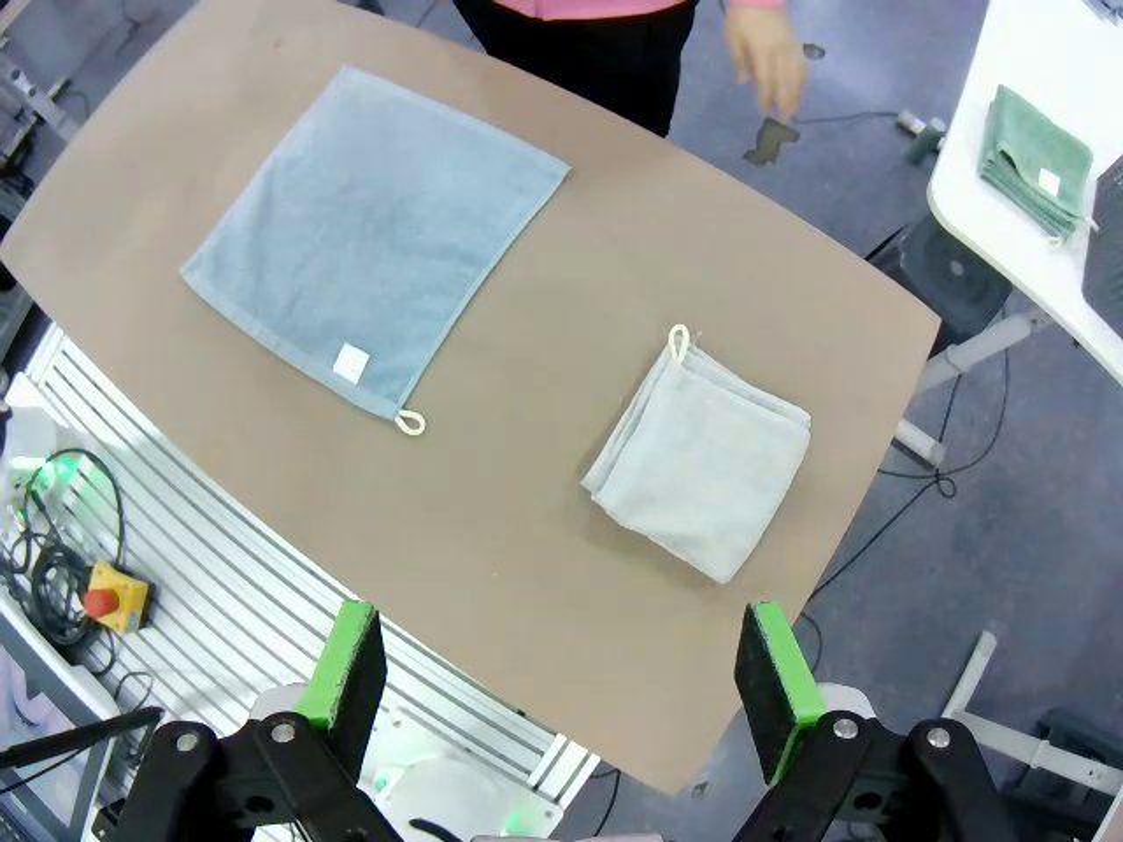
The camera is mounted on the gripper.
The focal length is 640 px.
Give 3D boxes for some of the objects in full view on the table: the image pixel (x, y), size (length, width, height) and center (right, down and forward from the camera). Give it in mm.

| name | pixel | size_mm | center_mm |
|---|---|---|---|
| folded white cloth | [700, 460] | [191, 172, 46] | [133, 33, 588] |

